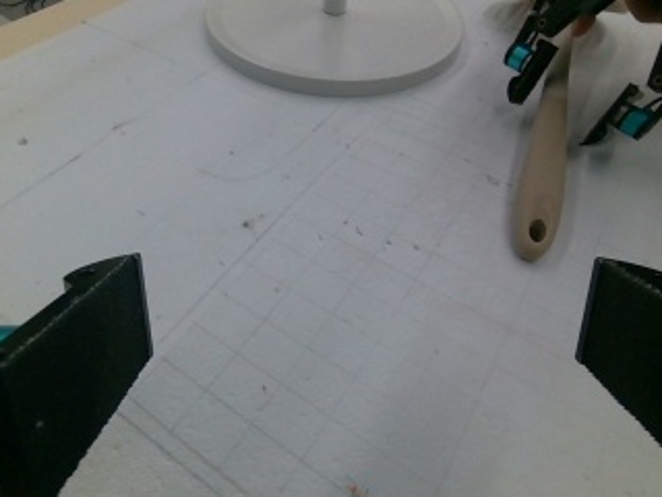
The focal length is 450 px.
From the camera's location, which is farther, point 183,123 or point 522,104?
point 522,104

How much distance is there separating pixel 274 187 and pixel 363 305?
9.0 centimetres

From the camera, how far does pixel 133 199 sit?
0.246 metres

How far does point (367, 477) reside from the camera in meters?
0.169

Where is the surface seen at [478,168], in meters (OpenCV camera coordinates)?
(0.090, -0.049, 0.277)

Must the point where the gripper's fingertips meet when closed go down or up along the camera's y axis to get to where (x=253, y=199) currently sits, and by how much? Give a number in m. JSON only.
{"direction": "up", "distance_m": 0.035}

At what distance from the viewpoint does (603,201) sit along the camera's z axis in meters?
0.266

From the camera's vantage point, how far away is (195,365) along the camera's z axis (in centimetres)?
19.1

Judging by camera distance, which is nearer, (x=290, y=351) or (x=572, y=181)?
(x=290, y=351)

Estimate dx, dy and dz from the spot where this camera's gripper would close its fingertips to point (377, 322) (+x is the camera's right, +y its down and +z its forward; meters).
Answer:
(0.015, 0.027, 0.095)

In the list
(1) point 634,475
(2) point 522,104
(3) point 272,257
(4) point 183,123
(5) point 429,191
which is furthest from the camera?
(2) point 522,104

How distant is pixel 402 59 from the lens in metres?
0.329

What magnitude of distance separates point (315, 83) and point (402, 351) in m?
0.197

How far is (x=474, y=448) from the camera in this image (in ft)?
0.583

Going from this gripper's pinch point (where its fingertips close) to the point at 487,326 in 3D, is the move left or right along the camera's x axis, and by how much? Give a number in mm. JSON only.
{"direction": "right", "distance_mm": 66}

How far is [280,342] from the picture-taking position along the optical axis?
0.656 feet

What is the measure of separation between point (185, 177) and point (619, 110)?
25.7 centimetres

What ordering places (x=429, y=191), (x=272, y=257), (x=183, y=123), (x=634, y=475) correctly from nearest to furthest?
(x=634, y=475) → (x=272, y=257) → (x=429, y=191) → (x=183, y=123)

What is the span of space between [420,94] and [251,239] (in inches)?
6.84

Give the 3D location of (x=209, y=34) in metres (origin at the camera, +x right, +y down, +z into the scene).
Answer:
(-0.093, -0.163, 0.338)

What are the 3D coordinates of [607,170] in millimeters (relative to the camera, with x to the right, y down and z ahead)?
(172, -48, 283)

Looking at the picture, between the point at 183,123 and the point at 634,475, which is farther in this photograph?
the point at 183,123

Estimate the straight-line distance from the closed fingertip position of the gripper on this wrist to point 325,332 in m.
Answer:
0.096

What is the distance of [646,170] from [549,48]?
0.098m

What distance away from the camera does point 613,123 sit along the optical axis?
26.8cm

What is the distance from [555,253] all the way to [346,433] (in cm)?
14.6

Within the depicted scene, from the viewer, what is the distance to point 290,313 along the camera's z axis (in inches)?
8.22
